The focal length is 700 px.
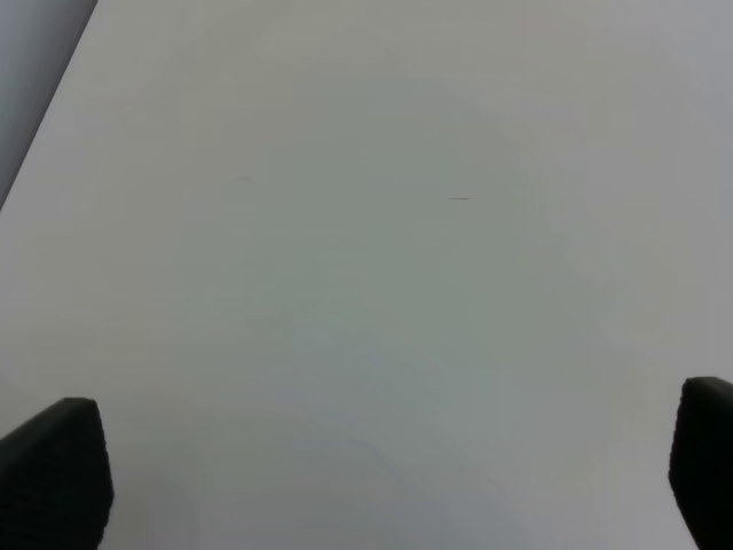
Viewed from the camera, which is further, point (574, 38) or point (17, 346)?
point (574, 38)

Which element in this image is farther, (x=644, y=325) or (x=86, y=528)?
(x=644, y=325)

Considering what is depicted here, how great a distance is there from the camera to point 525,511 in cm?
35.2

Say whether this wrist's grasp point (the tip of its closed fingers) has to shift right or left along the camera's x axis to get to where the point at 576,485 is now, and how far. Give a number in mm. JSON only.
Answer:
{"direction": "right", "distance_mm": 102}

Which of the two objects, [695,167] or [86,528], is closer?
[86,528]

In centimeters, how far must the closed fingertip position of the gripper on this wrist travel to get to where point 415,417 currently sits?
26.4

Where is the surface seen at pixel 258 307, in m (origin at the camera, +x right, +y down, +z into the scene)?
(-0.067, 0.019, 0.416)

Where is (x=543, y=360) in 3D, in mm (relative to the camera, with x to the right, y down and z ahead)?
(98, 47, 397)

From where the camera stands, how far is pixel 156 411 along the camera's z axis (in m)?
0.38

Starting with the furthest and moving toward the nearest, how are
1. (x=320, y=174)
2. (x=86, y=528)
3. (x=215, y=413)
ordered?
(x=320, y=174), (x=215, y=413), (x=86, y=528)

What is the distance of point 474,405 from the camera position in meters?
0.38

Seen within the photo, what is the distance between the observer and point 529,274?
1.403 feet

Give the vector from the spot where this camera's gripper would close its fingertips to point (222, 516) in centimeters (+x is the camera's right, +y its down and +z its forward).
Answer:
(-7.7, 9.2, 23.1)

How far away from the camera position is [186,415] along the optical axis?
0.38m

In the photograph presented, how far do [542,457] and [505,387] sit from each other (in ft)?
0.14

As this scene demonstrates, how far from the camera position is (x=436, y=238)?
0.44m

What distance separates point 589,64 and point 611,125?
0.06 m

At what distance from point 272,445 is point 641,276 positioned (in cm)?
24.1

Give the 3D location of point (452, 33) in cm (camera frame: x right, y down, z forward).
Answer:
(6.4, -18.9, 54.6)

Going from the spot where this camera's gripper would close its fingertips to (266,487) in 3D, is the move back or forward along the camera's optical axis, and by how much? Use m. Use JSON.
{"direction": "forward", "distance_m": 0.239}

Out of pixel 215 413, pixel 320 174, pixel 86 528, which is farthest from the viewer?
pixel 320 174

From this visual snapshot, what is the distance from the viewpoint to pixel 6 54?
1.661 feet

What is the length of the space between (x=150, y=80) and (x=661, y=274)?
0.38 meters

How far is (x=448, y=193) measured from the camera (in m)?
0.46

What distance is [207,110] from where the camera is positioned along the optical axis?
1.649 ft

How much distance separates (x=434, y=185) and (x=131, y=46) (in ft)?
0.86

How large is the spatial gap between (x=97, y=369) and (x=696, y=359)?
33.7 cm
